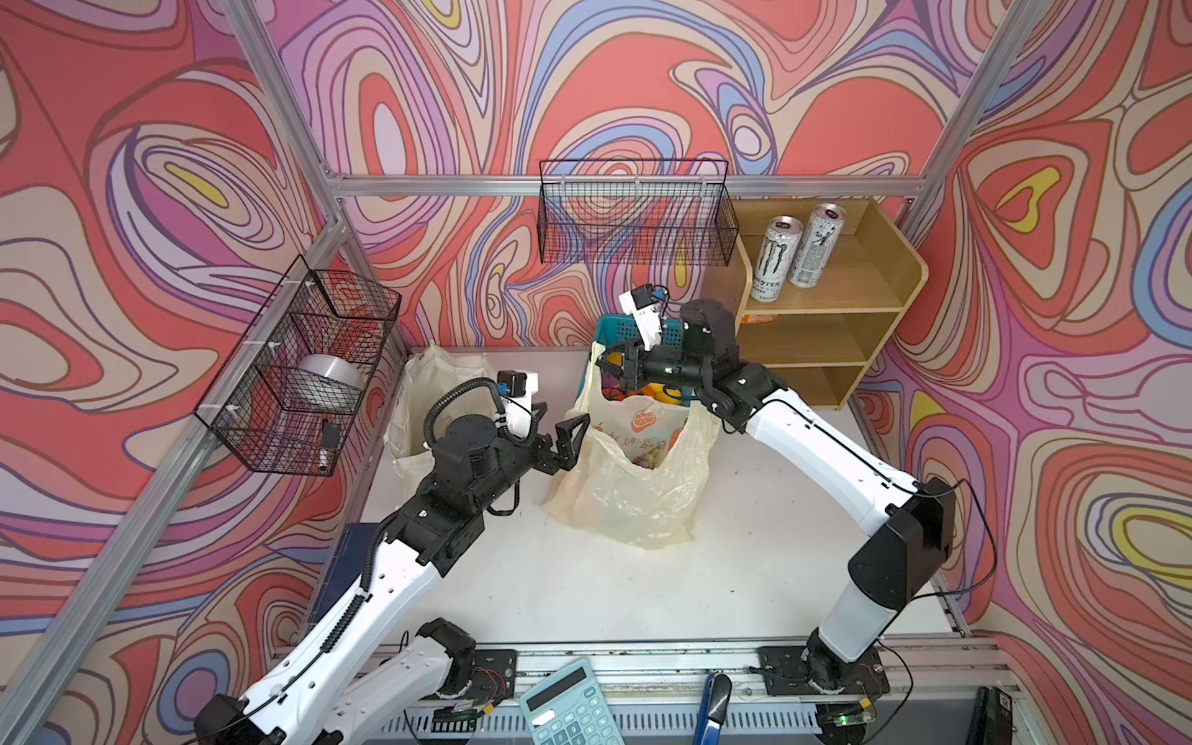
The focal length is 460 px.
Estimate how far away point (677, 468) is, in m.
0.809
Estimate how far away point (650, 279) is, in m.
1.138
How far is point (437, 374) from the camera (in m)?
0.945
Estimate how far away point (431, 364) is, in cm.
90.1
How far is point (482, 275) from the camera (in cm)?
111.4
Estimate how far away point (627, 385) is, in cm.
65.5
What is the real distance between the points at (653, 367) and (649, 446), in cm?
33.0
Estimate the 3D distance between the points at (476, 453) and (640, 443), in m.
0.484
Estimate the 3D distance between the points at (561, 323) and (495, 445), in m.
0.740
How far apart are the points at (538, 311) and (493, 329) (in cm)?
13.9
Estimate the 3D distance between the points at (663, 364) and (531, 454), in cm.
22.5
